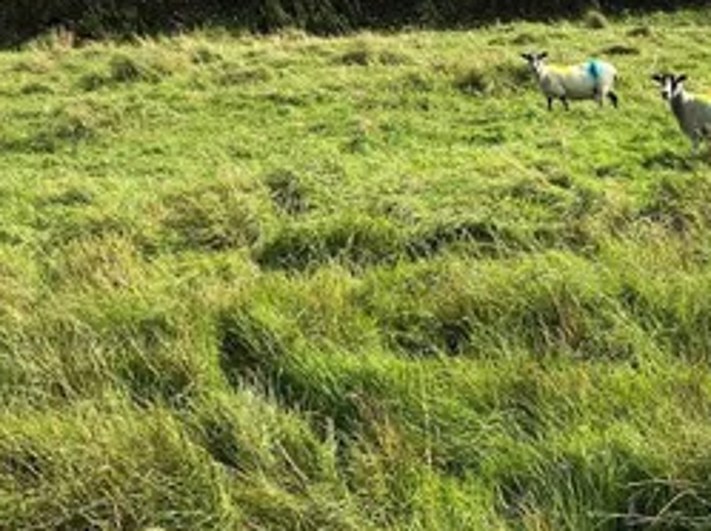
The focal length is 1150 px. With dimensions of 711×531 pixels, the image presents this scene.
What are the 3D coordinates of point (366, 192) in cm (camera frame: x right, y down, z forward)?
(11, -66, 1034)

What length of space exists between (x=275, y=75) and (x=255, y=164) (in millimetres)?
7281

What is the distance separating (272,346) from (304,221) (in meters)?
3.49

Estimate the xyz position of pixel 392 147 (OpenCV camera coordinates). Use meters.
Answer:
(0.45, -1.43, 13.72)

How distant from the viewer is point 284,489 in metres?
4.03

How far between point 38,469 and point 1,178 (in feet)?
29.2

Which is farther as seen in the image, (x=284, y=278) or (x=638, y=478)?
(x=284, y=278)

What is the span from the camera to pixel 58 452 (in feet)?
13.8

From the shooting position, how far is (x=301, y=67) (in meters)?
20.8

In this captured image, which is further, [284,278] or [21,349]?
[284,278]

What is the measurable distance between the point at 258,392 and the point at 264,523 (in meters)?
1.04

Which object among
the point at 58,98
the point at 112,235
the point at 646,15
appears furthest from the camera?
the point at 646,15

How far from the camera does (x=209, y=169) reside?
12.8 m

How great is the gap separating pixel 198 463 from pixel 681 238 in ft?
12.4

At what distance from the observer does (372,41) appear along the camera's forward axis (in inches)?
918

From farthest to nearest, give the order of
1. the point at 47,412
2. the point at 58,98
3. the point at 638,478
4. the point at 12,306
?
the point at 58,98 > the point at 12,306 > the point at 47,412 > the point at 638,478

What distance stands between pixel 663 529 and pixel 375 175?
794 centimetres

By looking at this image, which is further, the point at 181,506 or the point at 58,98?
the point at 58,98

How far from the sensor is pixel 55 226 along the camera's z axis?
32.9 feet

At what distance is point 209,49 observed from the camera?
22591 millimetres

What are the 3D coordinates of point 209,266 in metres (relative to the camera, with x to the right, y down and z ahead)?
(-0.95, 0.00, 7.71)

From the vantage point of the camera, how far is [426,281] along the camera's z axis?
6.27 m

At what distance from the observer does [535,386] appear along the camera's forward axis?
4619 mm
